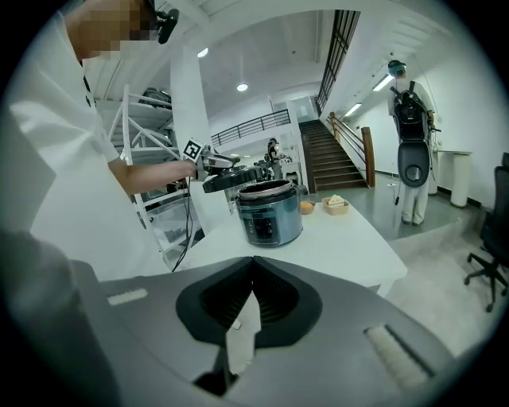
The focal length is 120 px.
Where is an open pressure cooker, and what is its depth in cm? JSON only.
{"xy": [270, 212], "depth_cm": 36.1}
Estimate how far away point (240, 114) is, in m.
5.962
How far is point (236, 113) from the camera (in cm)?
594.5
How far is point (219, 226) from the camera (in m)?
0.747
